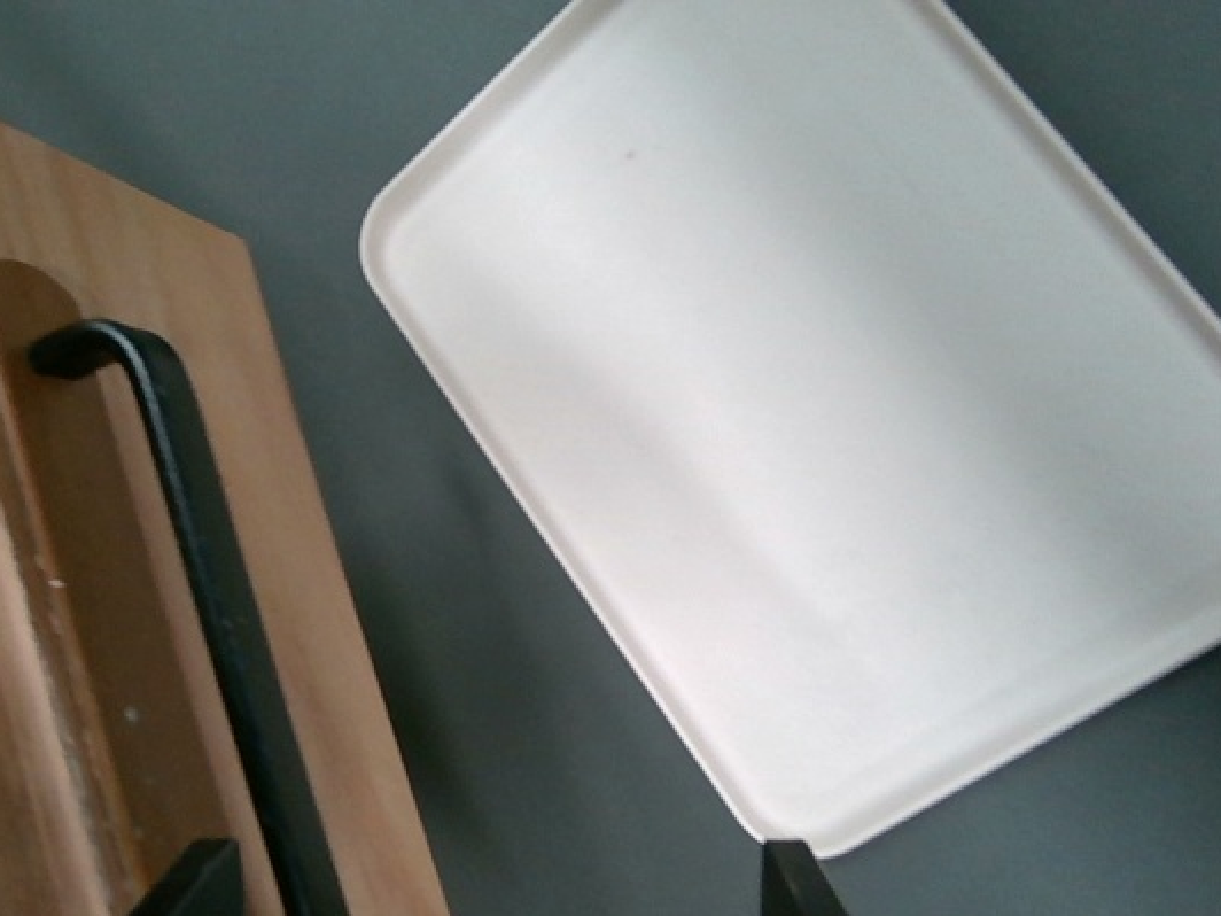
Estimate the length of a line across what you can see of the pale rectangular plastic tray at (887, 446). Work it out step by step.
Actual span ≈ 27.2 cm
Opposite edges: (561, 556), (1097, 187)
Apparent span = √((1097 - 561)² + (556 - 187)²) = 651 px
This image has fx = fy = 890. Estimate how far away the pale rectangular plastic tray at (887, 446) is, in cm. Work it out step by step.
Distance = focal length · actual span / apparent span = 890 · 27.2 / 651 = 37.2 cm
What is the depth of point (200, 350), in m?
0.254
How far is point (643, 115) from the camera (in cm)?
40.8
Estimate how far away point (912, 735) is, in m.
0.384
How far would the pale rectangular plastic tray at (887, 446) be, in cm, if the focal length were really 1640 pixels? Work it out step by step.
Distance = focal length · actual span / apparent span = 1640 · 27.2 / 651 = 68.5 cm
